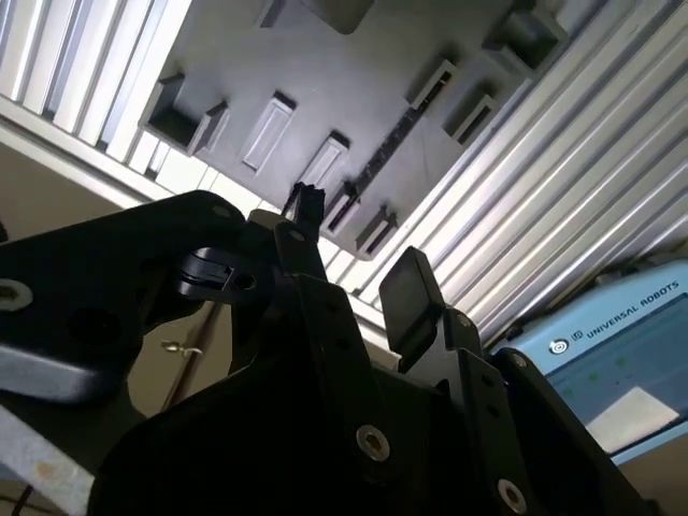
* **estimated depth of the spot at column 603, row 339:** 36.4 centimetres
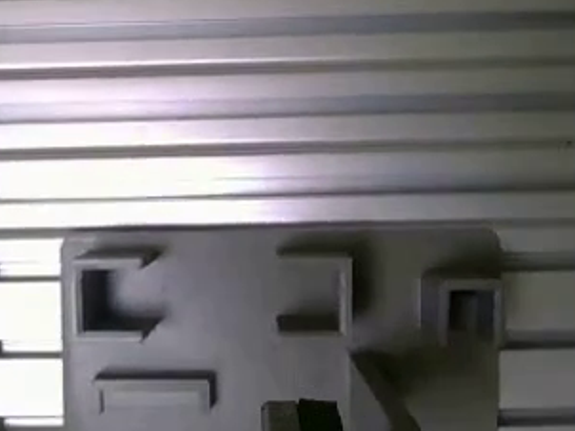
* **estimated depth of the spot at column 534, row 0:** 37.8 centimetres
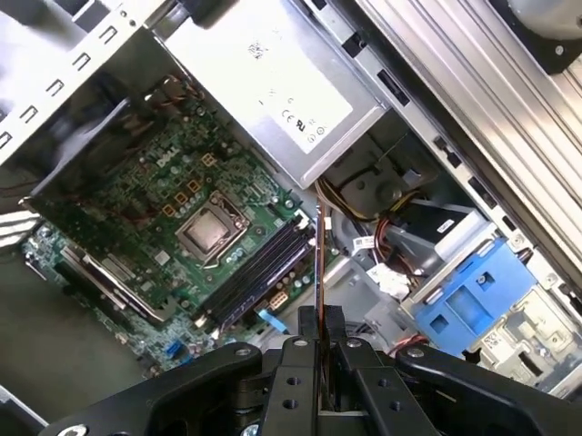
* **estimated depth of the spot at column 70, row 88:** 21.0 centimetres
